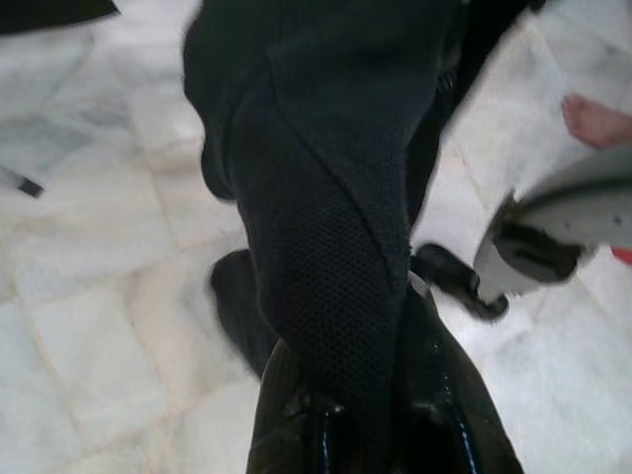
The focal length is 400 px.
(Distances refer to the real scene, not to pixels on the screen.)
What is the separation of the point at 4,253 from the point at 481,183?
932 millimetres

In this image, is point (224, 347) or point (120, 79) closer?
point (224, 347)

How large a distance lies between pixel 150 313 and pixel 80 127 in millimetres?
411

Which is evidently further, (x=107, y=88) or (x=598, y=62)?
(x=598, y=62)

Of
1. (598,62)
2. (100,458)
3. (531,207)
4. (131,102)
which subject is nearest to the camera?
(531,207)

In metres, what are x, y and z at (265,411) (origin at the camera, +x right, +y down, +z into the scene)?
(-0.008, 0.027, 0.061)

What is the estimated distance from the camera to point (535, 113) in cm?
91.0

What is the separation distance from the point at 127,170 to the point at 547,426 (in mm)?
926

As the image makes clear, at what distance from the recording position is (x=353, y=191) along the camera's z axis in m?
0.07

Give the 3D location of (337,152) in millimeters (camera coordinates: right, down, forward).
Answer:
(4, -16, 76)

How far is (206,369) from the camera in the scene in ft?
2.29

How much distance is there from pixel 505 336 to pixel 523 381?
8.8 centimetres

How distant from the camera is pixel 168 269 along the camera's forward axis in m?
0.73

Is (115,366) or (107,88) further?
(107,88)

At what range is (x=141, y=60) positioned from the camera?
0.84 m

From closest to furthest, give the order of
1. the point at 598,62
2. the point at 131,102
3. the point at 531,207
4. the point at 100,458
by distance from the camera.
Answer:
1. the point at 531,207
2. the point at 100,458
3. the point at 131,102
4. the point at 598,62

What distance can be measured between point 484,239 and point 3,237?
0.81 m

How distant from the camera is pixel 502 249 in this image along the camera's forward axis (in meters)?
0.42

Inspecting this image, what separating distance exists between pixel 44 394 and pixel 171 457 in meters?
0.24

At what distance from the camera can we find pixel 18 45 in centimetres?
84.0

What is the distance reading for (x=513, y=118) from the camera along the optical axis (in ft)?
2.95

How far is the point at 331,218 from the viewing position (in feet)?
0.21

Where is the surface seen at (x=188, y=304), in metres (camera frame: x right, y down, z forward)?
(-0.233, 0.124, 0.719)
